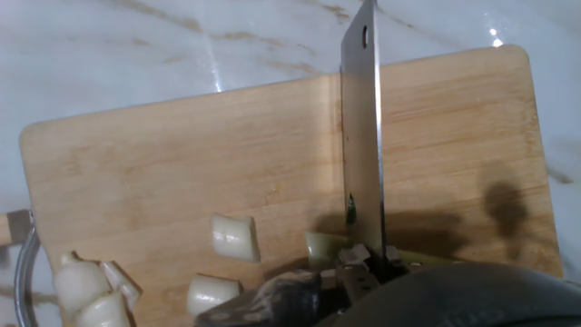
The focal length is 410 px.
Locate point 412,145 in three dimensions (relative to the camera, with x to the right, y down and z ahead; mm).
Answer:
(77, -14, 272)

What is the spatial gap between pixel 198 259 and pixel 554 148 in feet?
0.854

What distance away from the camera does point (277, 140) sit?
0.268 metres

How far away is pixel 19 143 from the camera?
260 millimetres

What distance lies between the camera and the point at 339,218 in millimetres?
271

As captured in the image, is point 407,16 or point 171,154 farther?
point 407,16

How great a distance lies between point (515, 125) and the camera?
0.905ft

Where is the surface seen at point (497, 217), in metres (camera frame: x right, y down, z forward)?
(0.135, 0.034, 0.277)

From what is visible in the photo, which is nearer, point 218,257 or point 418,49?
point 218,257

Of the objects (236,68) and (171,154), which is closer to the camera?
(171,154)

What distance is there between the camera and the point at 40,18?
278 mm

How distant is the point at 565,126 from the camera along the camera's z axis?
296mm

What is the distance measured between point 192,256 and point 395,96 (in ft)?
0.553

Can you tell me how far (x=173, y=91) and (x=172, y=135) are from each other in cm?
3.8

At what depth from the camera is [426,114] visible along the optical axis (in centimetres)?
27.3

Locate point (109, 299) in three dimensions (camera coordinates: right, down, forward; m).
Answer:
(-0.114, 0.081, 0.251)

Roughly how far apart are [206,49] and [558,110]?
9.99 inches

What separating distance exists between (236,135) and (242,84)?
42 mm

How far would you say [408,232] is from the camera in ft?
0.897

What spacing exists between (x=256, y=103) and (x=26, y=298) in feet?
0.666

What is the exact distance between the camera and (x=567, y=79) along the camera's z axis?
0.973 ft
